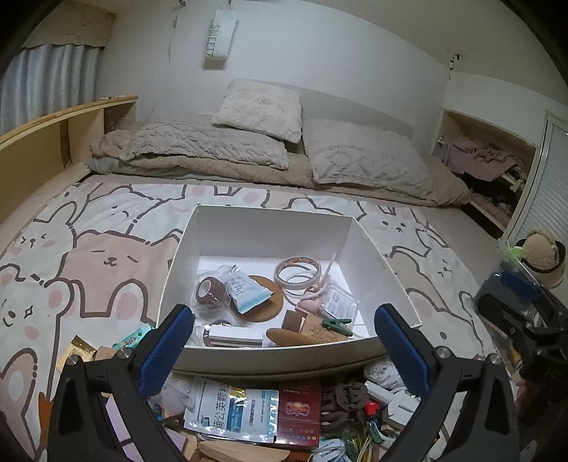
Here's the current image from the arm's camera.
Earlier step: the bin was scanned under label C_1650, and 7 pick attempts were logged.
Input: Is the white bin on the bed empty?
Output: No, it holds several items.
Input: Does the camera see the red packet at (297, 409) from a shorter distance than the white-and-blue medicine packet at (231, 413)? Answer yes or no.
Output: no
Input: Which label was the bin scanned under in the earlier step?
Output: The bin was scanned under label C_1650.
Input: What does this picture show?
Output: A black robot gripper with blue pads is in front of a white bin of small items on a bed, with more assorted objects piled in front of the bin.
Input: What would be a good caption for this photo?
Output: A robot gripper faces a white bin of mixed objects on a bed with a cartoon animal print.
